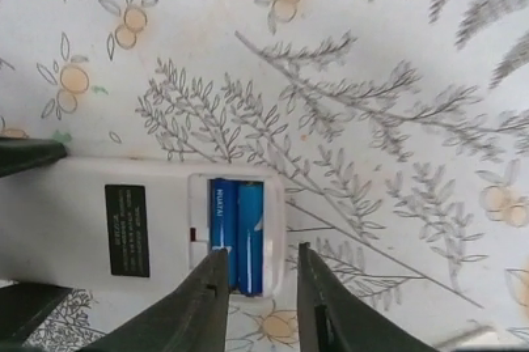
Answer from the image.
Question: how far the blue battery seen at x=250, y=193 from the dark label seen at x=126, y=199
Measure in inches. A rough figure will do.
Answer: About 2 in.

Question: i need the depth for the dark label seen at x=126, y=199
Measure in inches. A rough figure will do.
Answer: About 8 in.

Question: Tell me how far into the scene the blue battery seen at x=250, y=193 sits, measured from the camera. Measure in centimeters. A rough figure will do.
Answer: About 19 cm.

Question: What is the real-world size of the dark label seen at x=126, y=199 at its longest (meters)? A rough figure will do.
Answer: About 0.04 m.

